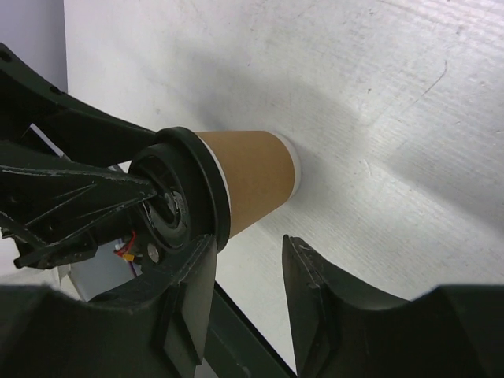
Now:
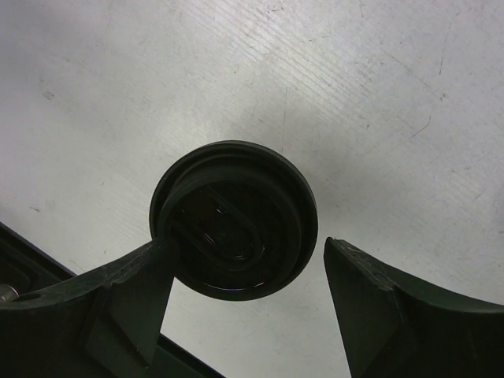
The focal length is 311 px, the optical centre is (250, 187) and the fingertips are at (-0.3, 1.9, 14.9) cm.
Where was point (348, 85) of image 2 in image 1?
[341, 49]
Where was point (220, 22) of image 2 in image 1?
[234, 24]
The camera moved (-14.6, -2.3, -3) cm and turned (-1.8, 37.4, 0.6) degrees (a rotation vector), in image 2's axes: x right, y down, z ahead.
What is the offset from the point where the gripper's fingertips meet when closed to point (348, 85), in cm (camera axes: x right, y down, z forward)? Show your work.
In image 1: (341, 49)
Lens distortion: small
Corrected for the turn = (341, 49) rotated by (1.8, -37.4, -0.6) degrees = (128, 33)
Disparity in x = 128 - 348 = -220 px
Pixels from centre = 128 - 250 = -122 px
Depth = (focal length · move right - pixels from centre · move ahead) / disparity = (311 · (-14.6) - (-122) · (-3)) / (-220) = (-4540.6 - 366) / (-220) = -4906.6 / (-220) = 22.3 cm
Right of the camera = (x - centre x) · depth / focal length = (348 - 250) · 22.3 / 311 = 7.0 cm
Down from the camera = (y - centre y) · depth / focal length = (85 - 187) · 22.3 / 311 = -7.3 cm
From the fingertips = (right, down, depth) - fingertips = (7.0, -7.3, 22.3) - (-0.3, 1.9, 14.9) = (7.3, -9.2, 7.4) cm
Between the fingers? no
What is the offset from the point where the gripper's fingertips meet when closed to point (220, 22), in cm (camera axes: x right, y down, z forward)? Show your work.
In image 1: (234, 24)
Lens distortion: small
Corrected for the turn = (234, 24) rotated by (1.8, -37.4, -0.6) degrees = (-20, -42)
Disparity in x = -20 - 220 = -240 px
Pixels from centre = -20 - 250 = -270 px
Depth = (focal length · move right - pixels from centre · move ahead) / disparity = (311 · (-14.6) - (-270) · (-3)) / (-240) = (-4540.6 - 810) / (-240) = -5350.6 / (-240) = 22.3 cm
Right of the camera ≈ -2.1 cm
Down from the camera ≈ -12.0 cm
From the fingertips = (right, down, depth) - fingertips = (-2.1, -12.0, 22.3) - (-0.3, 1.9, 14.9) = (-1.8, -13.9, 7.4) cm
Between the fingers? no
